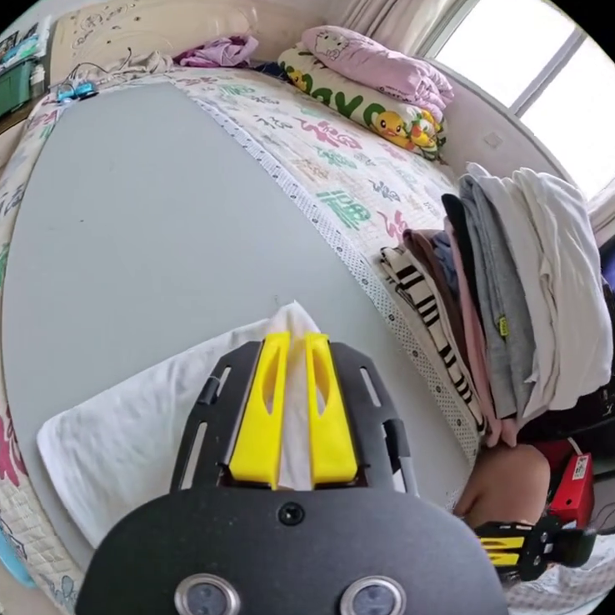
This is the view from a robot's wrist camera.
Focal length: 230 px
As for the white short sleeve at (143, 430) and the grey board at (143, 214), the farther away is the grey board.
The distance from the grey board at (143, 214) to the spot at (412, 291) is 40 cm.
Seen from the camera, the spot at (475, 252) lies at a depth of 29 cm.
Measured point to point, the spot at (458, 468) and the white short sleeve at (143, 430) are 38 cm apart.
